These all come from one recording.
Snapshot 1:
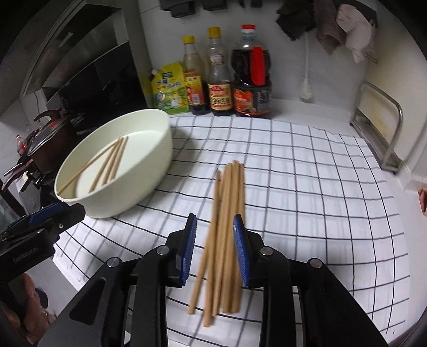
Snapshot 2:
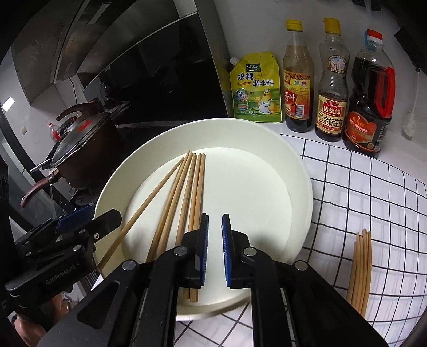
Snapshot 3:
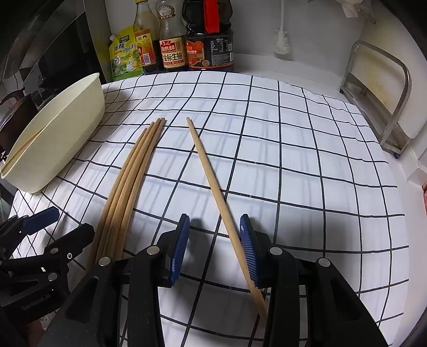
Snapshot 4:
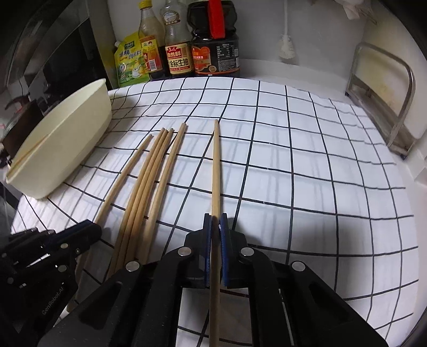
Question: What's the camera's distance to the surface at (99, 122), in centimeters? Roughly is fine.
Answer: The depth is 20 cm.

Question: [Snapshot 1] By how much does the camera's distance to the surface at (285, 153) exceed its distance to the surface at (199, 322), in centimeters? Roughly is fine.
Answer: Depth difference is 17 cm.

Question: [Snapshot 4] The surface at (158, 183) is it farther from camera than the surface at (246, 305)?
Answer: yes

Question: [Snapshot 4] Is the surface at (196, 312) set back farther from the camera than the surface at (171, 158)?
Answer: no

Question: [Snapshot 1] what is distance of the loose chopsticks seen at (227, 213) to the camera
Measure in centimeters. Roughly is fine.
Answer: Somewhere near 23 cm.

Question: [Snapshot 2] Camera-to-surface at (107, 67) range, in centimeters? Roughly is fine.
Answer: Roughly 41 cm from the viewpoint.

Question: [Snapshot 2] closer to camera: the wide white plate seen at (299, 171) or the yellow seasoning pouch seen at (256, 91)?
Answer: The nearer one is the wide white plate.

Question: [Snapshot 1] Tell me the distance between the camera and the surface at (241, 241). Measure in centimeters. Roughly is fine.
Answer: 9 cm.

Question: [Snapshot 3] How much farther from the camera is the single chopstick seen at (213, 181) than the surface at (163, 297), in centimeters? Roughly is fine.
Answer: by 5 cm

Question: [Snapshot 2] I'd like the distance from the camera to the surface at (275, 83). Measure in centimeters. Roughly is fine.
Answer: Estimated at 31 cm.

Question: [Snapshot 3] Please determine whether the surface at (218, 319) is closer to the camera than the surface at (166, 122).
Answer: yes

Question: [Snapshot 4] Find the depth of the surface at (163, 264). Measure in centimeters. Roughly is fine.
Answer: Looks like 7 cm.

